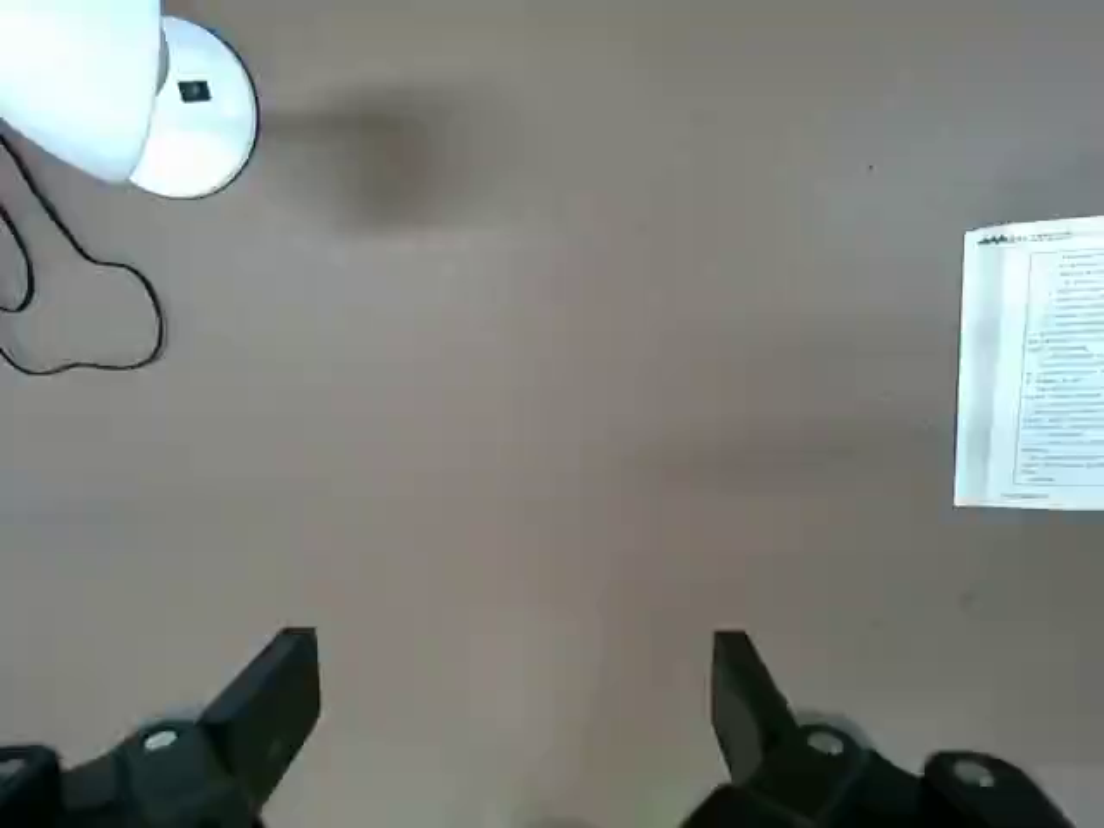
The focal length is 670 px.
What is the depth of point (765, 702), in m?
0.109
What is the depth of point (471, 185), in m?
0.561
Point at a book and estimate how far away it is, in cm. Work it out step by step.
Pixel: (1028, 447)
Edges: (1028, 223), (1028, 508)
Span in pixels = 508 − 223 = 285 px
Actual span ≈ 24.6 cm
Depth = focal length × actual span / span in pixels = 670 × 24.6 / 285 = 57.8 cm
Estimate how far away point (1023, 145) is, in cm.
53.4
